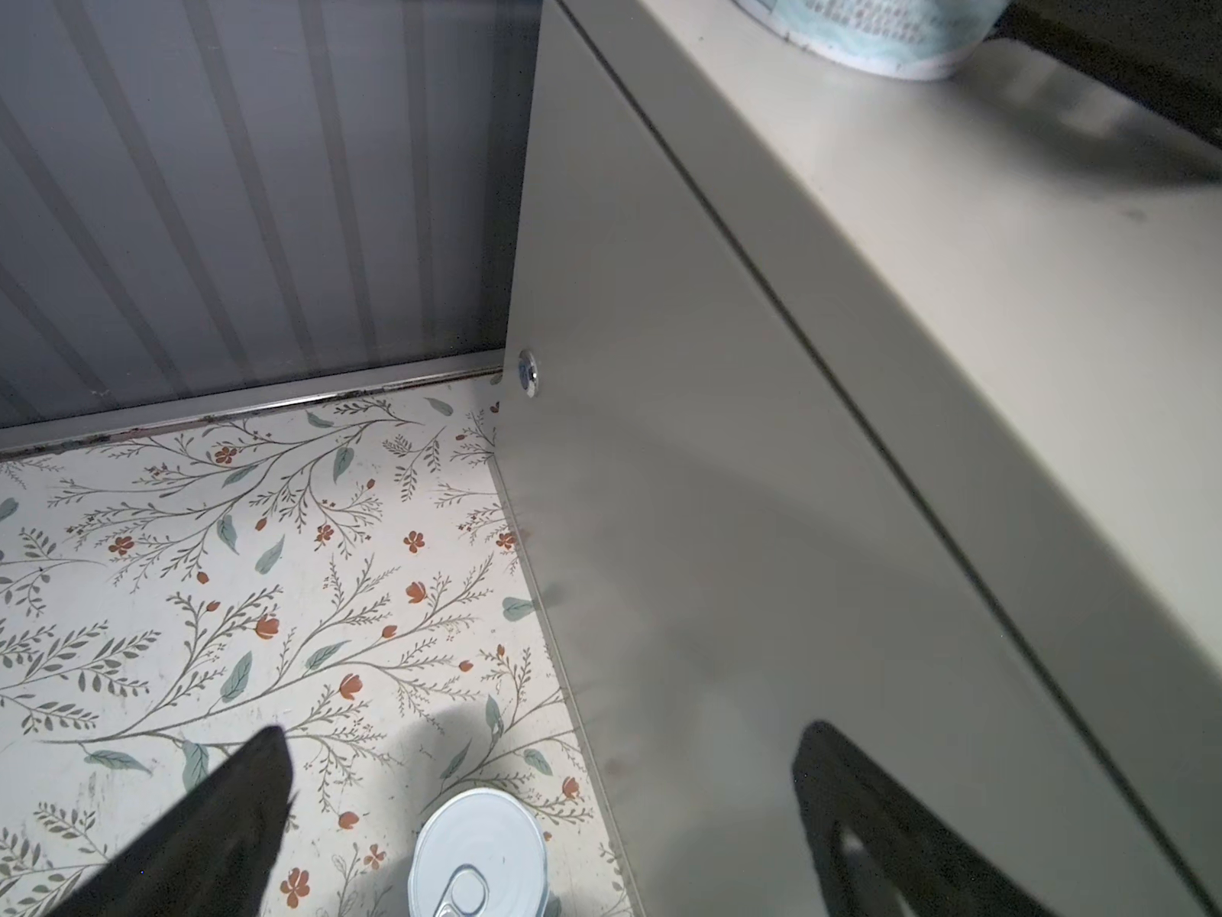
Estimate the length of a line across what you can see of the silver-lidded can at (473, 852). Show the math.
True size ≈ 7.2 cm
Edges: (414, 852), (547, 852)
Size in pixels = 547 − 414 = 133 px
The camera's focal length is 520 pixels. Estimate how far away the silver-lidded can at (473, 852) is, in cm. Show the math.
Distance from the camera = focal length × true size / size in pixels = 520 × 7.2 / 133 = 28.2 cm
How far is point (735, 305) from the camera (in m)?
0.13
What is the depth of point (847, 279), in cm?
9.7
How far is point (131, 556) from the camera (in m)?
0.38
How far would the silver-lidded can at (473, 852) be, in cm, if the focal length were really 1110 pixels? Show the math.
Distance from the camera = focal length × true size / size in pixels = 1110 × 7.2 / 133 = 60.1 cm
